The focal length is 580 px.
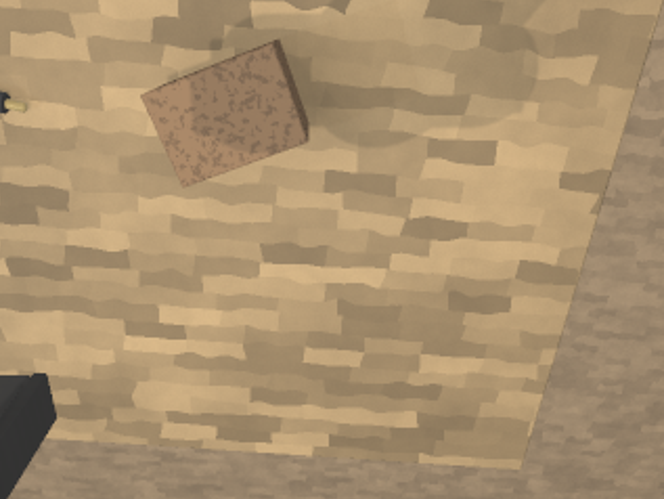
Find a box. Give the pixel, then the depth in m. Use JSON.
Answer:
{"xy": [229, 114], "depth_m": 0.278}

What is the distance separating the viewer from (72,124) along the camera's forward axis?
333mm

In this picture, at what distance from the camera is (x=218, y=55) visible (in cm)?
32.3

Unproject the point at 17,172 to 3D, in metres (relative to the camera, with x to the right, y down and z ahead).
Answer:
(-0.187, -0.045, 0.342)

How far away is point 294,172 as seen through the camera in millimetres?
347

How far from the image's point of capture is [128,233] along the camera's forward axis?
0.36 metres

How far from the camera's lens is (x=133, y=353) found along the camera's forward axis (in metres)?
0.39

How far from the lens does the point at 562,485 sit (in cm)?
135.9

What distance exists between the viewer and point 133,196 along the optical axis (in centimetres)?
34.9

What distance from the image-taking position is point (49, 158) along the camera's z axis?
1.114 ft
